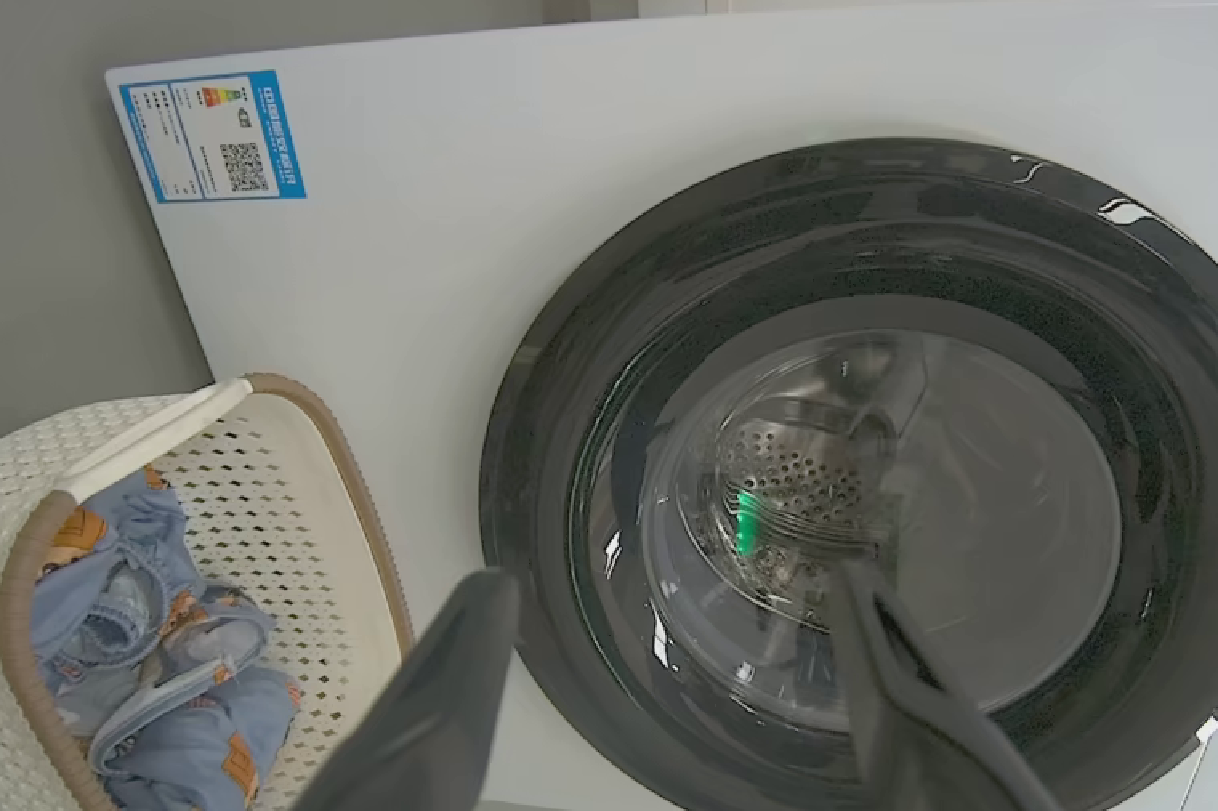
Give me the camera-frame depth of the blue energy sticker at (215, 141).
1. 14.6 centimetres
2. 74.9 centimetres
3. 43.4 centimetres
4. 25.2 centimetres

3.

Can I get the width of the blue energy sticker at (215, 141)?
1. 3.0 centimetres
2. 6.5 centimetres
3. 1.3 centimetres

2.

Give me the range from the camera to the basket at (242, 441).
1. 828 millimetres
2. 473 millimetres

2.

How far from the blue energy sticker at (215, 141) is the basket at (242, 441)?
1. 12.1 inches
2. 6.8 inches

2.

